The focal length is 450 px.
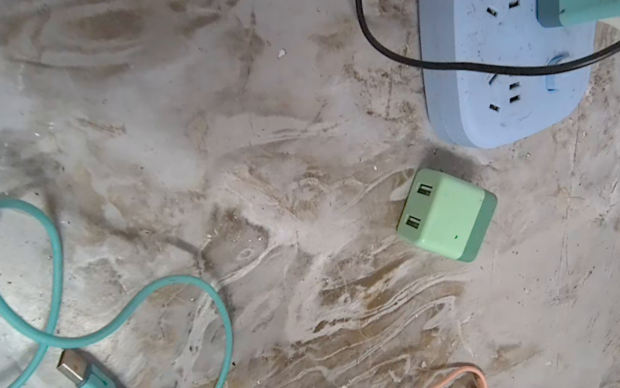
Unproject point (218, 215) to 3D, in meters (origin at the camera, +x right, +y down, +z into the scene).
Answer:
(-0.045, 0.011, 0.220)

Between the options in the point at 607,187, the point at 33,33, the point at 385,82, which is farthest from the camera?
the point at 607,187

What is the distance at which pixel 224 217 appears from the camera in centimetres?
22.2

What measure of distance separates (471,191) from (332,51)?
10.3cm

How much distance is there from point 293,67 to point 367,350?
16.4 centimetres

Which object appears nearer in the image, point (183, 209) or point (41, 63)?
point (41, 63)

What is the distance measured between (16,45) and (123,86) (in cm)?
3.7

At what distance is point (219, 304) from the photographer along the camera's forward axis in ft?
0.707

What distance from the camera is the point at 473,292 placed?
12.14 inches

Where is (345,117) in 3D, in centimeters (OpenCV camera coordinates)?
(1.8, -3.5, 24.0)

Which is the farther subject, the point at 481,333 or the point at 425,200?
the point at 481,333

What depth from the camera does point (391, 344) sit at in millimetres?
284

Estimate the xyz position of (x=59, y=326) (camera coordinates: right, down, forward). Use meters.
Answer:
(-0.114, 0.057, 0.198)

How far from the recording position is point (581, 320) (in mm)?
371

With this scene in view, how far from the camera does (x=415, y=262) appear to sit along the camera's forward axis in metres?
0.279

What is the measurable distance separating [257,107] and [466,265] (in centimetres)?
17.4

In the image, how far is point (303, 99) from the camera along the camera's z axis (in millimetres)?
228

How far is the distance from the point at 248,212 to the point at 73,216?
0.254 feet

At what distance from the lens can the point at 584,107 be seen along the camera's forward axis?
31.6cm

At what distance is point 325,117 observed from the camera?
235mm

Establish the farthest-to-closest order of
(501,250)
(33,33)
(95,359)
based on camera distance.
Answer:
(501,250)
(95,359)
(33,33)

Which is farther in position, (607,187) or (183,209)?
(607,187)

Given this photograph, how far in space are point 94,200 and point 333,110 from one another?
0.392ft
